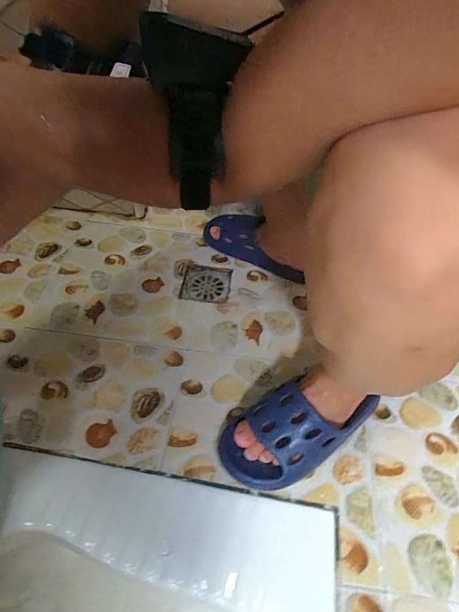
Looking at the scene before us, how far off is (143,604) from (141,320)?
1.402 feet

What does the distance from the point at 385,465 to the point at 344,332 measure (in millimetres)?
426

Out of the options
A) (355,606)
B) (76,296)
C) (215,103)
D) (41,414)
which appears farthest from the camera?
(76,296)

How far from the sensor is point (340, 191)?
0.169m

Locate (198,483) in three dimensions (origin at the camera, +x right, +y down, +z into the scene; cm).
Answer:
(-4.3, 24.3, 50.4)

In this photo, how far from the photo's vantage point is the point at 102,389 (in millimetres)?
590

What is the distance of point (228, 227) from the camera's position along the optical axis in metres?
0.774

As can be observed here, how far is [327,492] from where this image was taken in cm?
50.3

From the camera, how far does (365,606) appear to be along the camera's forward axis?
1.413 ft

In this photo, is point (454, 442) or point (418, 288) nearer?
point (418, 288)

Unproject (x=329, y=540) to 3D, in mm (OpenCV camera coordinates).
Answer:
(128, 299, 470)

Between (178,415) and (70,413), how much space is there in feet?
0.547

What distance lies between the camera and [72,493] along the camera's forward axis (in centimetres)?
50.5

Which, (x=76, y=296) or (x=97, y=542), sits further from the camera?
(x=76, y=296)

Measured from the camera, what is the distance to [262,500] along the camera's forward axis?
19.40 inches

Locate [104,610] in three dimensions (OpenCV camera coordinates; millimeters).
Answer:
(-176, 428, 516)

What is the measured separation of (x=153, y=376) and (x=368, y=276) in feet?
1.653

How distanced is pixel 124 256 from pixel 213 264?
186mm

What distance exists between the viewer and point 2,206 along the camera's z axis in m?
0.294

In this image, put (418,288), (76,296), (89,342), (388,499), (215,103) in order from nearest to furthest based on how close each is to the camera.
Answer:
(418,288) < (215,103) < (388,499) < (89,342) < (76,296)

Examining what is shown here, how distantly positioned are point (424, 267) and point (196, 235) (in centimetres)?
70.7

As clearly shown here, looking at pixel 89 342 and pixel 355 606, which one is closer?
pixel 355 606

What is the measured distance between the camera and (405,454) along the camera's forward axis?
1.754 feet
